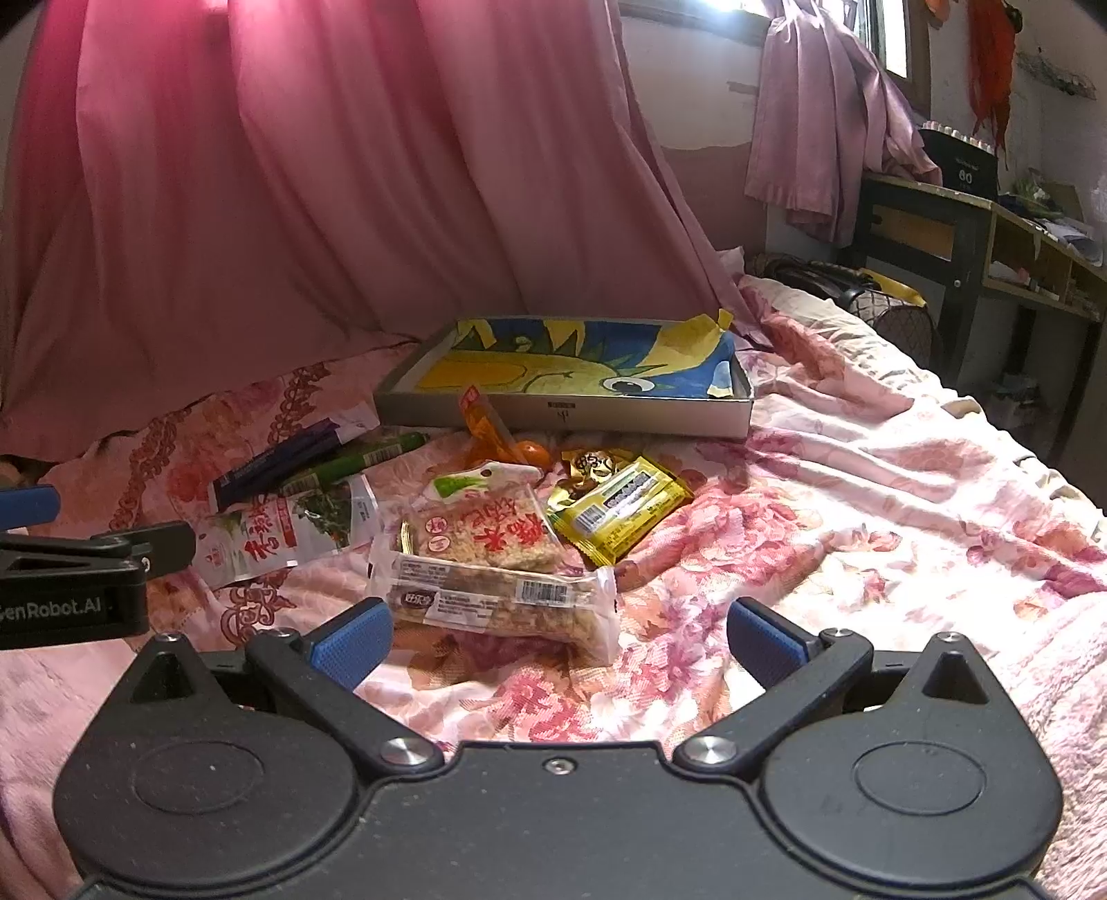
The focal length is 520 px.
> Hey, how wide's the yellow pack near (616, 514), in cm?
~5.2 centimetres
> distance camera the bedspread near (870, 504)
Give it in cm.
~39.2 centimetres
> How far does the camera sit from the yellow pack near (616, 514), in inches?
~14.7 inches
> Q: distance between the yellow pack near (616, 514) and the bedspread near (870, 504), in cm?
~23.0 centimetres
